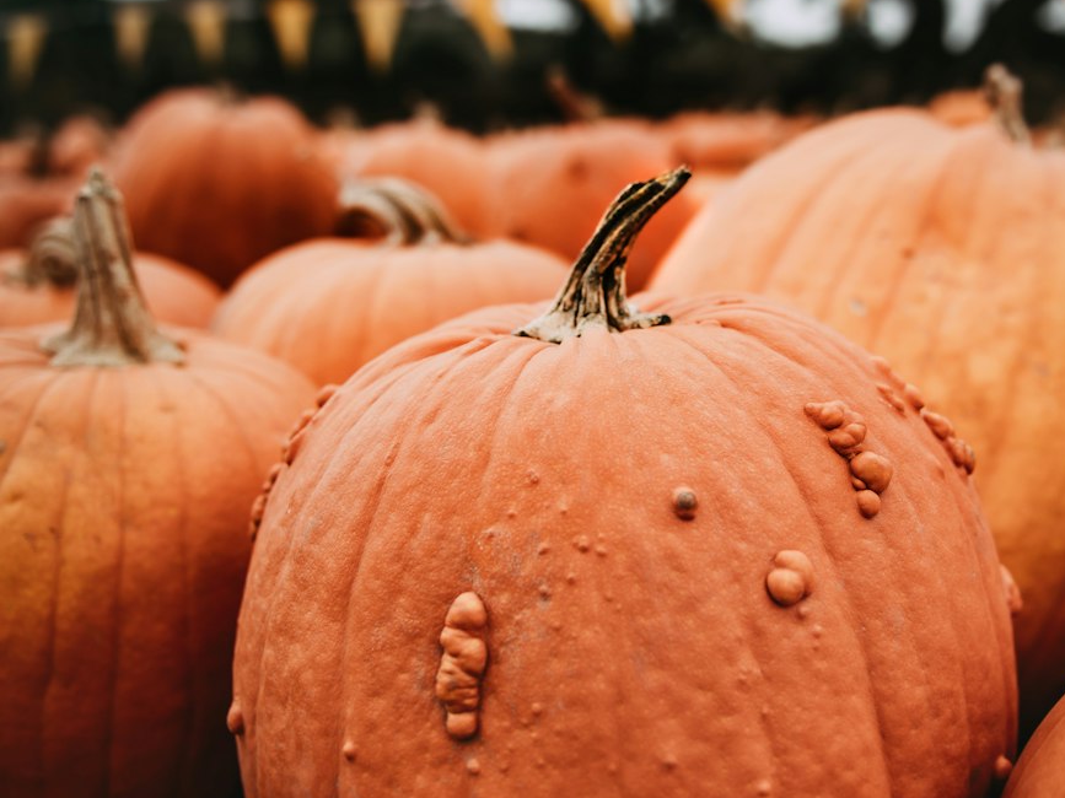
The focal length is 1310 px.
How far is the pumpkin at pixel <620, 694> from where the picture was taken? Reply in plain English. I'd estimate 16.8 in.
So how far is the pumpkin at pixel <620, 694> from the pumpkin stem at pixel <107, 291>? Reply in plain English. The distance is about 13.8 in.
What distance separates point <4, 695> from point <864, 688>? Reply in plain English. Estimated: 14.1 in.
how far is it point <550, 618> to point <624, 654>
Reply in plain English. 1.1 in
Is the pumpkin stem at pixel <107, 291> at less than 50 in from the camera? Yes.
What depth would a depth sensor at the camera report for point <864, 688>? Reply in plain English. Approximately 17.7 in.
